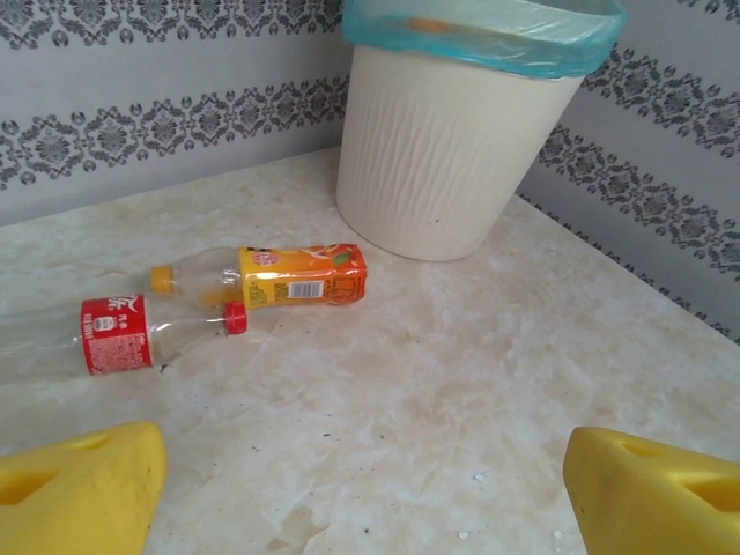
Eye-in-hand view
fingertips → the orange-labelled bottle at [303, 276] = 35.0 cm
planar TCP move to the blue-green bag at [486, 28] = 9.9 cm right, then 9.6 cm up
the red-labelled bottle at [117, 335] horizontal offset from tool tip = 19.0 cm left
the blue-green bag at [486, 28] depth along approach from the gripper tips = 35.8 cm
tool tip to the red-labelled bottle at [117, 335] along axis = 22.2 cm
